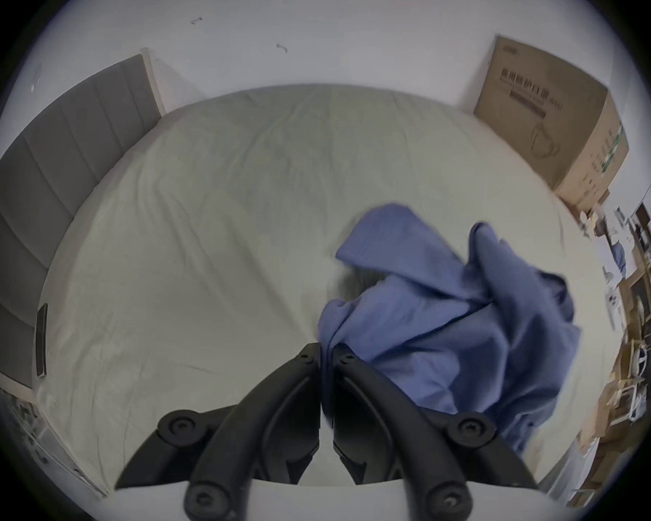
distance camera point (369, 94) ~53.2 cm
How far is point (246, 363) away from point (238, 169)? ~25.8 cm
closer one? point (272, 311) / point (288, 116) point (272, 311)
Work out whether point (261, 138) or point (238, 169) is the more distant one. point (261, 138)
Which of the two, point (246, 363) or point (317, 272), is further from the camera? point (317, 272)
